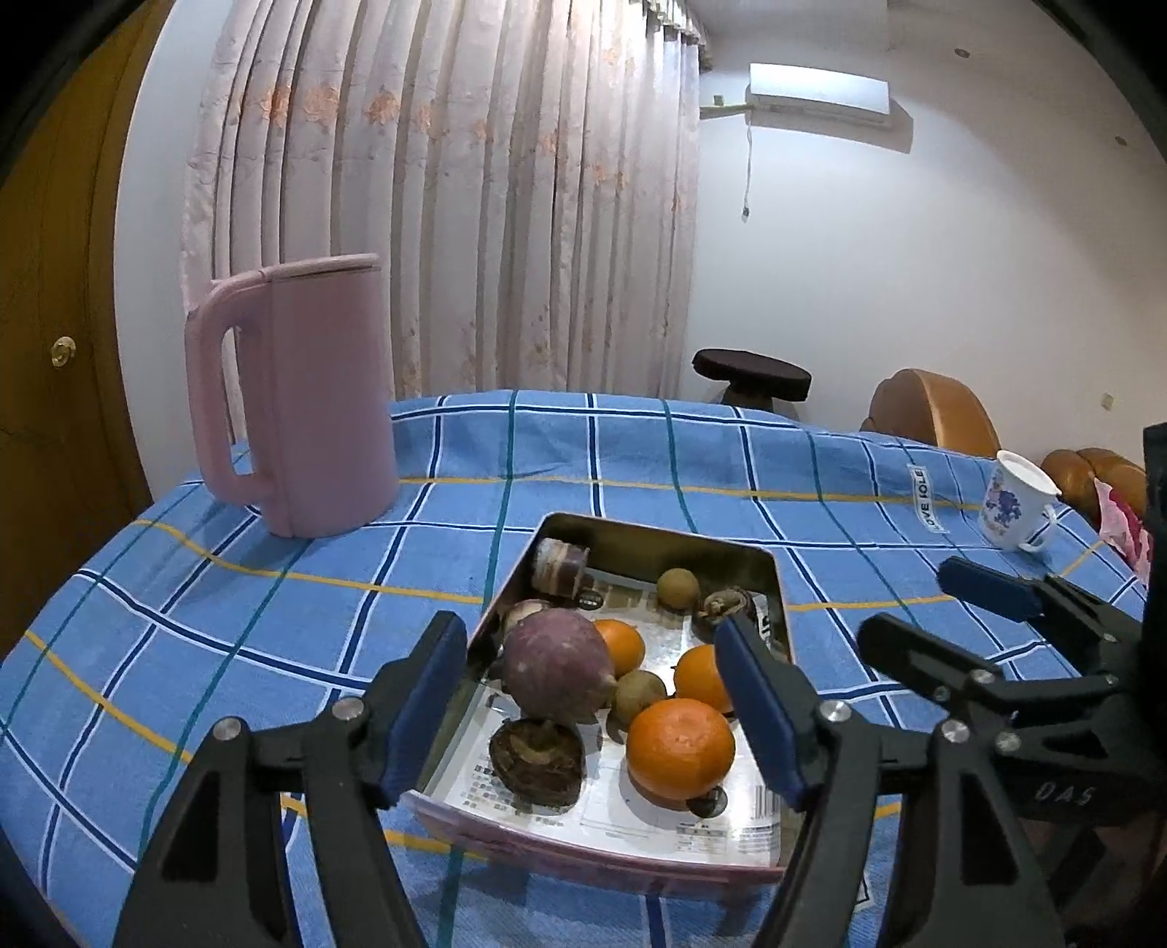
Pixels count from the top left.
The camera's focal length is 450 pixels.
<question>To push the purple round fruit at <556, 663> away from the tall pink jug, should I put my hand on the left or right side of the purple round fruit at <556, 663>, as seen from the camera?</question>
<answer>left</answer>
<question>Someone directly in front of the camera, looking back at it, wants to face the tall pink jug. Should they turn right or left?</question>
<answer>right</answer>
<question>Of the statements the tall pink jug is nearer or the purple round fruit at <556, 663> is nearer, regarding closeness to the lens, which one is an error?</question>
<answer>the tall pink jug is nearer</answer>
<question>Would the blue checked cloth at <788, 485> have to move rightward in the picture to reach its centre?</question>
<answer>no</answer>
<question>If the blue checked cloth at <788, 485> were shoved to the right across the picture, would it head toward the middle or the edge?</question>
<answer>the edge</answer>
